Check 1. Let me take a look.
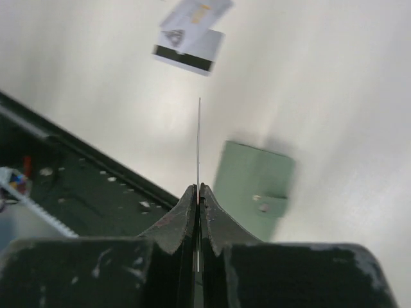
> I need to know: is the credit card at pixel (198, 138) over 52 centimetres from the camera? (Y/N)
N
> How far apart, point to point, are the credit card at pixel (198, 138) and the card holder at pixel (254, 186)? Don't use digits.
nine centimetres
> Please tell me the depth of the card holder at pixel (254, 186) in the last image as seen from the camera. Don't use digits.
twenty-eight centimetres
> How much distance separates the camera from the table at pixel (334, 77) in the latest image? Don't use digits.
twenty-six centimetres
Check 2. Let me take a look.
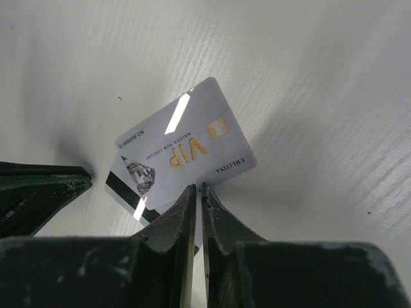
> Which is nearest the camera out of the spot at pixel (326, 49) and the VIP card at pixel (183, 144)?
the spot at pixel (326, 49)
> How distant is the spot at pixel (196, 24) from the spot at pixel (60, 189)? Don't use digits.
fourteen centimetres
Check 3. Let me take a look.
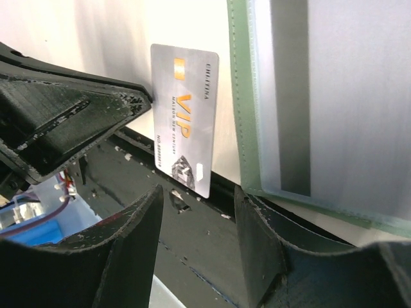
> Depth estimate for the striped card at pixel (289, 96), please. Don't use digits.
nine centimetres
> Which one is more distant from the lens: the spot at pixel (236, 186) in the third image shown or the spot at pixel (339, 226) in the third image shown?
the spot at pixel (236, 186) in the third image shown
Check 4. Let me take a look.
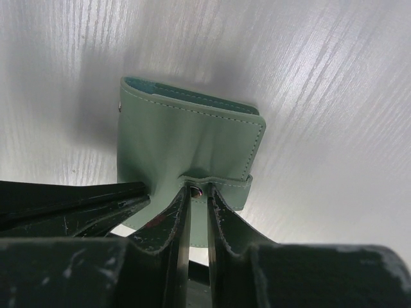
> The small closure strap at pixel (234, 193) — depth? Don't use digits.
fifteen centimetres
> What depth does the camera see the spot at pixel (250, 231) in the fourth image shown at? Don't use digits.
eight centimetres
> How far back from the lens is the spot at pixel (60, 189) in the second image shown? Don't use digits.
eighteen centimetres
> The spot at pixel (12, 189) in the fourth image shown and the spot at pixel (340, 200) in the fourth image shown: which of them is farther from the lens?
the spot at pixel (340, 200) in the fourth image shown
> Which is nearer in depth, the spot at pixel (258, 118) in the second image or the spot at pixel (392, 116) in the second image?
the spot at pixel (392, 116) in the second image
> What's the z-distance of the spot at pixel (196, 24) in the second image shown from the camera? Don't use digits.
thirteen centimetres
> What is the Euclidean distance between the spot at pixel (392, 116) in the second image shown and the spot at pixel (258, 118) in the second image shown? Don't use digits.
six centimetres
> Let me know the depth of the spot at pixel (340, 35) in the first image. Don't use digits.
twenty-five centimetres
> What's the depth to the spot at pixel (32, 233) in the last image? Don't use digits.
ten centimetres
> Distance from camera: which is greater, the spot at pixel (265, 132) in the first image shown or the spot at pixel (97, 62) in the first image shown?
the spot at pixel (97, 62) in the first image shown
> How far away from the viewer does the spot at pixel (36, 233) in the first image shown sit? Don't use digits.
forty-two centimetres
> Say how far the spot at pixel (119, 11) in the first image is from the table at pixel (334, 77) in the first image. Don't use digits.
twenty-nine centimetres
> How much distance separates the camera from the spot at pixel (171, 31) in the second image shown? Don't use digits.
fourteen centimetres
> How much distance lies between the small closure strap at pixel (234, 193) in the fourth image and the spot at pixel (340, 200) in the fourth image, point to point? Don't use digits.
six centimetres
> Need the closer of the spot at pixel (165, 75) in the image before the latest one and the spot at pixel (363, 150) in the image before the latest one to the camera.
the spot at pixel (363, 150) in the image before the latest one
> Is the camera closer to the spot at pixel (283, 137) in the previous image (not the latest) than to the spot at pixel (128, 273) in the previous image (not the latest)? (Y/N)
N
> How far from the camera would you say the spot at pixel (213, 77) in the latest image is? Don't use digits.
twelve centimetres
